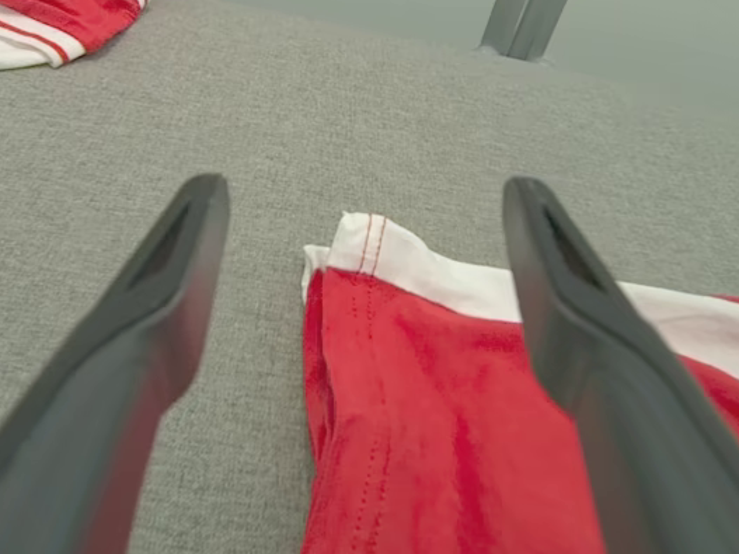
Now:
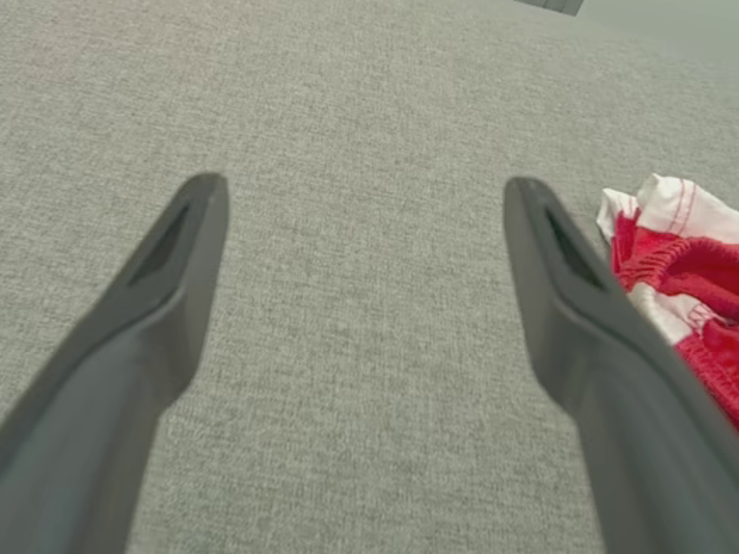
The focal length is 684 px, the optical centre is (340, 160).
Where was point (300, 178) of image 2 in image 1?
[264, 259]
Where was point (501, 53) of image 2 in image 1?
[464, 111]
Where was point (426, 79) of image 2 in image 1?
[390, 143]
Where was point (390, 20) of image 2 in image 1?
[353, 82]
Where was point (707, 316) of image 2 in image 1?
hidden
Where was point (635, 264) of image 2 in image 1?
hidden
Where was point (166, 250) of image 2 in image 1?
on the gripper
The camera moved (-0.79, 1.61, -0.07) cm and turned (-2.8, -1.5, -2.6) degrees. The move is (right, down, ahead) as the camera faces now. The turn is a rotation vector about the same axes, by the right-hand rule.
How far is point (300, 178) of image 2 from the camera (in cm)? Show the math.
In image 1: (264, 259)
Lens distortion: small
Corrected for the turn = (264, 259) rotated by (2.8, 1.5, 2.6) degrees = (279, 222)
Disparity in y = 222 - 178 = 44 px
Pixels from centre = 222 - 160 = 62 px
Depth = (focal length × move down - pixels from centre × move ahead) / disparity = (684 × 1.61 - 62 × (-0.07)) / 44 = (1101.24 - (-4.34)) / 44 = 1105.58 / 44 = 25.1 cm
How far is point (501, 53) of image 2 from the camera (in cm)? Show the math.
In image 1: (464, 111)
Lens distortion: small
Corrected for the turn = (464, 111) rotated by (2.8, 1.5, 2.6) degrees = (486, 83)
Disparity in y = 83 - 53 = 30 px
Pixels from centre = 83 - 160 = -77 px
Depth = (focal length × move down - pixels from centre × move ahead) / disparity = (684 × 1.61 - (-77) × (-0.07)) / 30 = (1101.24 - 5.39) / 30 = 1095.85 / 30 = 36.5 cm
